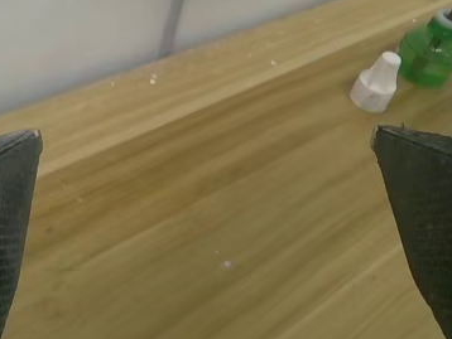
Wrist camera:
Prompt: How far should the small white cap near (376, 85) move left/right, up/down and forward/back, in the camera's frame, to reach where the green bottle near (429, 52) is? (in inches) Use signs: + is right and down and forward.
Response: [1.9, -1.0, 0.9]

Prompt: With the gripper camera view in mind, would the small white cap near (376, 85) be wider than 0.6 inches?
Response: Yes

